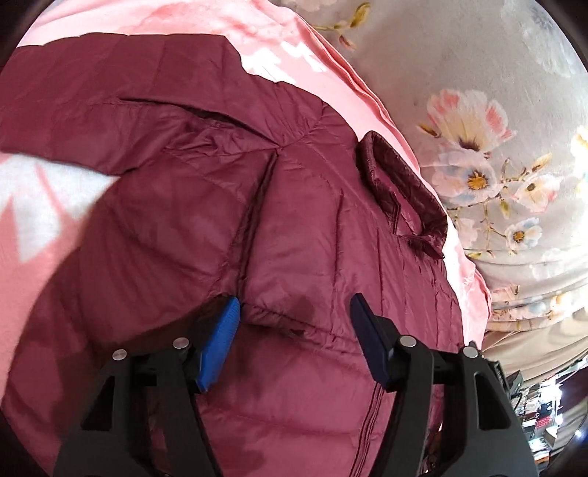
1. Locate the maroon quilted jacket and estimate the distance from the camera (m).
(294, 228), 0.160 m
